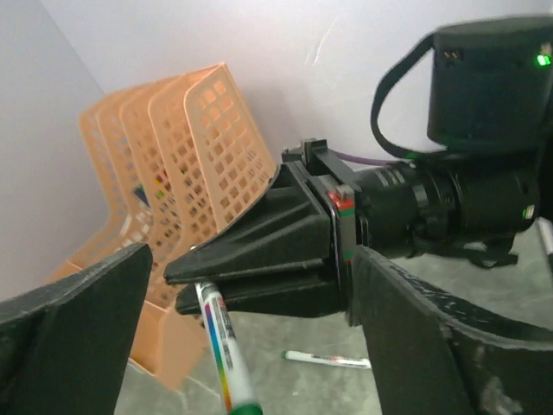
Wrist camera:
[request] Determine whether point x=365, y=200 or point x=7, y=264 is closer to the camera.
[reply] Point x=365, y=200
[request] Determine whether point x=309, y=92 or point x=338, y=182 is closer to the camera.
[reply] Point x=338, y=182
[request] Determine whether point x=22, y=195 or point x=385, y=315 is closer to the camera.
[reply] Point x=385, y=315
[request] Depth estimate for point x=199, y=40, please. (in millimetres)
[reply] 634 millimeters
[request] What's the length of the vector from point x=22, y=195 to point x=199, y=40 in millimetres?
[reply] 401 millimeters
